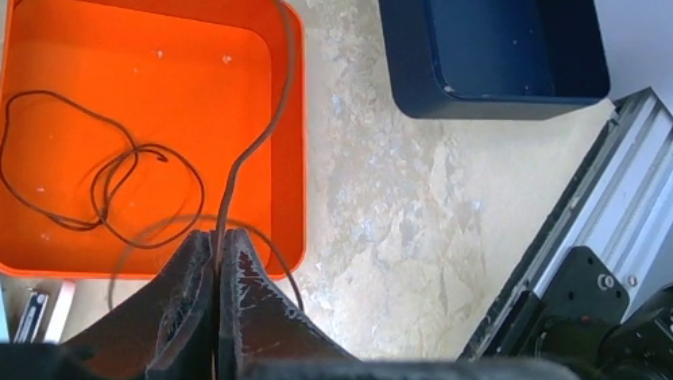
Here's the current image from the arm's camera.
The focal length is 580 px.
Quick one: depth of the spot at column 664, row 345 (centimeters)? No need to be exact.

approximately 38 cm

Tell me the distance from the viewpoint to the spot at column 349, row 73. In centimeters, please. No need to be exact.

approximately 47 cm

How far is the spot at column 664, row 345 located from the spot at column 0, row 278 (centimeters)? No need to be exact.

approximately 40 cm

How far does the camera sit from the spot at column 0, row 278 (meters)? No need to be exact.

approximately 0.32 m

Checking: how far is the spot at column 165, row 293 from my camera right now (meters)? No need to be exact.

approximately 0.10 m

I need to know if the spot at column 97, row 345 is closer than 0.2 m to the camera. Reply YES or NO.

YES

